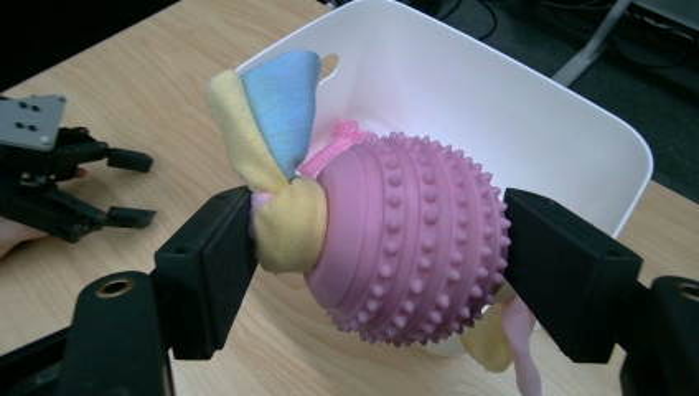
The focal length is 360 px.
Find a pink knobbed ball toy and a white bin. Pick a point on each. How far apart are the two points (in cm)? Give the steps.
Pink knobbed ball toy: pixel (412, 240), depth ≈ 7.9 cm
White bin: pixel (528, 91), depth ≈ 27.4 cm
Difference in the image plane ≈ 15.4 cm
Depth difference = 27.4 - 7.9 = 19.5 cm
Distance = √(difference in the image plane² + depth difference²) = √(15.4² + 19.5²) = 24.8 cm
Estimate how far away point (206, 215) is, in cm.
8.0
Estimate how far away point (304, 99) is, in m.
0.091
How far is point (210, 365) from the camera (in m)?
0.297
